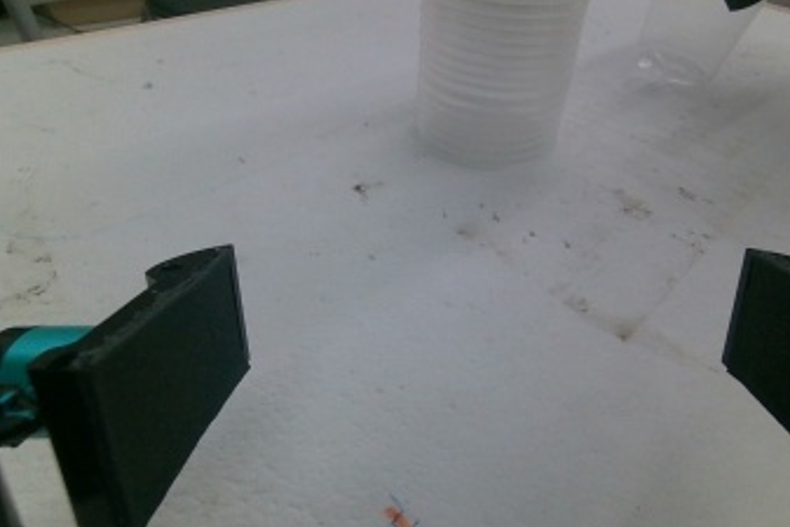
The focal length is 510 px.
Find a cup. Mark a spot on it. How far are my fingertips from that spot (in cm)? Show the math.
Where the fingertips would meet: pixel (482, 293), depth ≈ 11.4 cm
Cup: pixel (502, 24), depth ≈ 19.2 cm
Forward = object depth − fingertip depth = 19.2 − 11.4 = 7.8 cm
Right of the fingertips ≈ 1.5 cm
Down from the fingertips ≈ -9.7 cm
Straight-line distance = √(forward² + right² + down²) = √(7.8² + 1.5² + (-9.7)²) = 12.5 cm
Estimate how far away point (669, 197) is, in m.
0.228
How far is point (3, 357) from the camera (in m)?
0.070
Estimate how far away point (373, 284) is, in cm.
17.3
